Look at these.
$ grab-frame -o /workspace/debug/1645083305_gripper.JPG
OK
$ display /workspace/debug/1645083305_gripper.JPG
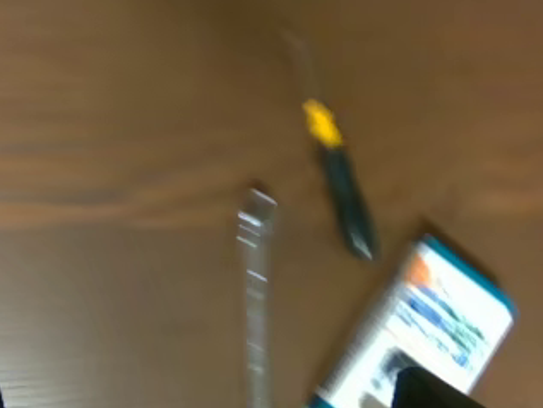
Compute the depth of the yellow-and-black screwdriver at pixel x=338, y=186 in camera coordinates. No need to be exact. The depth is 36 centimetres.
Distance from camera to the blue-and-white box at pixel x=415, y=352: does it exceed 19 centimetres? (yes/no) yes
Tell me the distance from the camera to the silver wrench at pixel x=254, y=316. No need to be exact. I'd estimate 35 centimetres.
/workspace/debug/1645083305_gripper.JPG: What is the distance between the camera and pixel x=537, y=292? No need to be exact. 42 centimetres, roughly.
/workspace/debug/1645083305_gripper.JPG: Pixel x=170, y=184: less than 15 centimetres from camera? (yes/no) no
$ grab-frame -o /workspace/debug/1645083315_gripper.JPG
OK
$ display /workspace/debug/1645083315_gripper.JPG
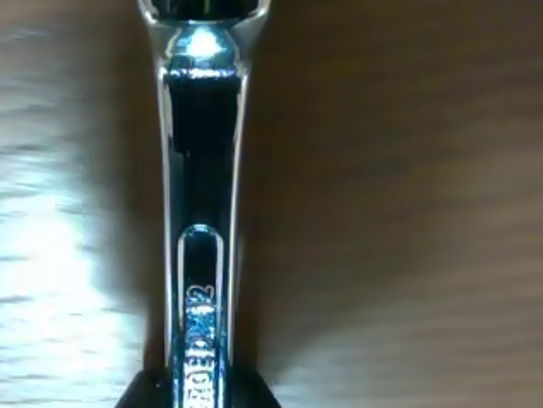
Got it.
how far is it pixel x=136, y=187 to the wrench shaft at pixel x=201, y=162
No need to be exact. Around 1 centimetre.
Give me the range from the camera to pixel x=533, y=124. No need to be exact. Close to 8 centimetres.
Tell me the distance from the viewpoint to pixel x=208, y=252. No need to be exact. Maybe 8 centimetres.
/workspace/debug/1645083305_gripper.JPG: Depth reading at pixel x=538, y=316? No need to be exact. Approximately 42 centimetres.
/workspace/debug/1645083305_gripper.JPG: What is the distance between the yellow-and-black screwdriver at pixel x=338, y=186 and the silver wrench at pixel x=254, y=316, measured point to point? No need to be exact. Roughly 10 centimetres in a straight line.
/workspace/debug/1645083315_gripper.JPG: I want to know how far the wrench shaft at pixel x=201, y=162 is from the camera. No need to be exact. 7 centimetres from the camera.
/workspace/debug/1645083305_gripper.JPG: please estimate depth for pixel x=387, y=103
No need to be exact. I'd say 39 centimetres.
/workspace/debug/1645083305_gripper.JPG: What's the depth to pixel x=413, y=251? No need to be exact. The depth is 38 centimetres.
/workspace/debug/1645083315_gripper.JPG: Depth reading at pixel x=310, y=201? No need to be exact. Roughly 8 centimetres from the viewpoint.
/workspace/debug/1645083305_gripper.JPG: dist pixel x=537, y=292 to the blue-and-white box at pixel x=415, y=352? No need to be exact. It's about 12 centimetres.
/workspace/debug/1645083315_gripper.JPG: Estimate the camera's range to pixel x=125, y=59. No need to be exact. Somewhere near 7 centimetres.
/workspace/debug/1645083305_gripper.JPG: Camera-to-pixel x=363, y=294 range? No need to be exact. 38 centimetres.
